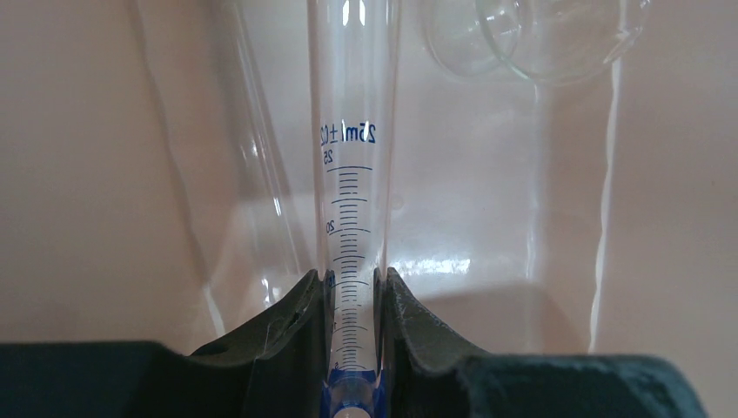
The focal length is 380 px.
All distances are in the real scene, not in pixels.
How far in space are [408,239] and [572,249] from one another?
0.102 meters

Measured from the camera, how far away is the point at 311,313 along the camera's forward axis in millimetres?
97

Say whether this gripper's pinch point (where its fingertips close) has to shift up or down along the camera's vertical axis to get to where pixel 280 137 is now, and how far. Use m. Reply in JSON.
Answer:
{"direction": "up", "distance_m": 0.060}

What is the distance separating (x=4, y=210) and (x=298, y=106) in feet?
0.382

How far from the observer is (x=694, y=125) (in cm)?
20.8

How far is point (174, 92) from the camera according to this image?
155 mm

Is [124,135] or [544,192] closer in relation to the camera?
[124,135]

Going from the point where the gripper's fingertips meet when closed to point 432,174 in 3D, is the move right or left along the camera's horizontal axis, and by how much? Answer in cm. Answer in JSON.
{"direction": "right", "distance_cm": 3.7}

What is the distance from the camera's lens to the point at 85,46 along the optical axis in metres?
0.105

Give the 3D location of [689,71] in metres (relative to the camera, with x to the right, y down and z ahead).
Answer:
(0.169, -0.075, 0.198)

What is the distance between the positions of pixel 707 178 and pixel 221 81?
0.274 metres

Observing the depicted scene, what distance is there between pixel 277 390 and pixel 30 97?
8.7 centimetres

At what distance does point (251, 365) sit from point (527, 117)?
181 mm

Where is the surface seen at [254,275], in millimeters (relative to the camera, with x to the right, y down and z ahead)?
(-63, 33, 195)

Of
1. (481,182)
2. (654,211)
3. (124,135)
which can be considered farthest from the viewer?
(654,211)

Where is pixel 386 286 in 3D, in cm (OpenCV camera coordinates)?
(0.4, 2.3, 11.8)

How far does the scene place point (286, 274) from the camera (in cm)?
19.8

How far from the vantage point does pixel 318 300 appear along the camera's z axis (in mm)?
110

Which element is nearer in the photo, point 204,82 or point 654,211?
point 204,82

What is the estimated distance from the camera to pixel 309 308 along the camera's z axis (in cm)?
9.8

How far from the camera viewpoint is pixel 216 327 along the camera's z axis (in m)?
0.183

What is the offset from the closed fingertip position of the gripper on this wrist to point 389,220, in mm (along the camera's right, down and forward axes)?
(16, -21, 49)

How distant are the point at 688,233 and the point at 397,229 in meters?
0.186

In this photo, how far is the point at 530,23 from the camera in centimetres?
16.9

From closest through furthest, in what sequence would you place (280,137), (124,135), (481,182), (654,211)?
1. (124,135)
2. (280,137)
3. (481,182)
4. (654,211)

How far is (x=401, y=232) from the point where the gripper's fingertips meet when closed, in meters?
0.059

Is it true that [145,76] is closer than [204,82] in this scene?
Yes
